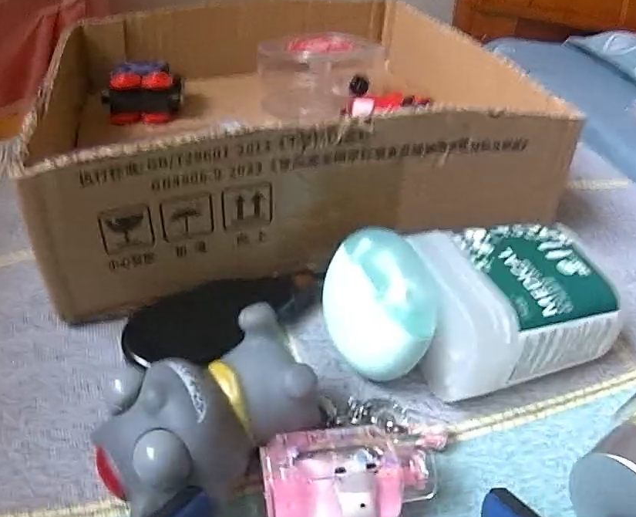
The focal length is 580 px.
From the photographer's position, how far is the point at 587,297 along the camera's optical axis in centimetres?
20.5

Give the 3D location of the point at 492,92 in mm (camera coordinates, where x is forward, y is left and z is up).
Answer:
(325, -102, 102)

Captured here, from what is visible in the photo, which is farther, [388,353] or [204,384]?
[388,353]

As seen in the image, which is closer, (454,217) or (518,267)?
(518,267)

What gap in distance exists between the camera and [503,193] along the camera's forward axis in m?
0.266

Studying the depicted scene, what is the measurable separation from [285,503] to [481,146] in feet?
0.567

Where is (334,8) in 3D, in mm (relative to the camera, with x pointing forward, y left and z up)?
(432, -10, 202)

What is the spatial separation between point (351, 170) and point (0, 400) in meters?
0.170

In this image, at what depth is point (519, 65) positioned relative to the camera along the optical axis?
92.3cm

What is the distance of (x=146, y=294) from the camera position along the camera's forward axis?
237mm

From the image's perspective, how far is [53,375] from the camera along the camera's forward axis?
213mm

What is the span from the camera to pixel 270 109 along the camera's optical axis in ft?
1.236

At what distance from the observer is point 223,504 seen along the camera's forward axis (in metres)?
0.158

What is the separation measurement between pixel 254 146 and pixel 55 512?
0.488ft

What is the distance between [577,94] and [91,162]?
0.862 meters

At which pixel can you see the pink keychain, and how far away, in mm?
(341, 483), 154 mm

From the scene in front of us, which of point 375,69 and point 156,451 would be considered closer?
point 156,451

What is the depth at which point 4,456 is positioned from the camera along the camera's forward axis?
182 mm
